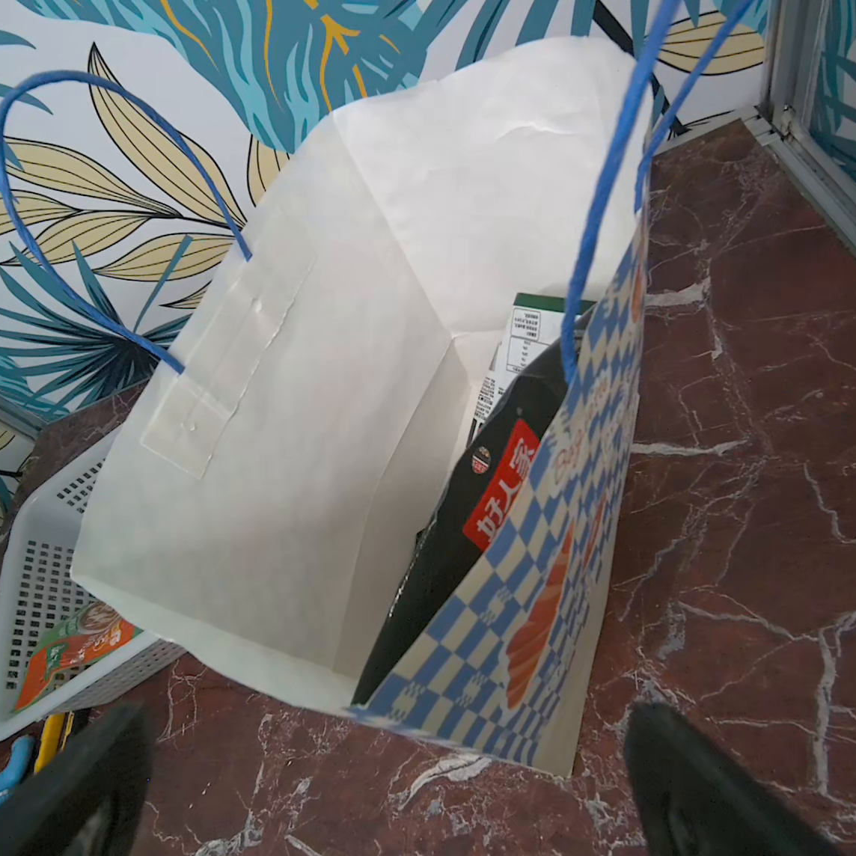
**Question:** Need to align with the red label at x=520, y=444: what's my horizontal and vertical correction? Reply in plain English.
**Answer:** For a straight-on approach to the red label at x=520, y=444, shift the end effector 4.8 centimetres to the right and 0.5 centimetres up.

**Question:** How far am I from the bag at x=286, y=456, measured at the fingertips? Reply in plain English.
**Answer:** The bag at x=286, y=456 sits 24.9 centimetres from the gripper's fingertips.

**Question:** At what distance from the camera does the red label at x=520, y=444 appear? Reply in plain English.
**Answer:** The camera sees the red label at x=520, y=444 at a depth of 18.5 centimetres.

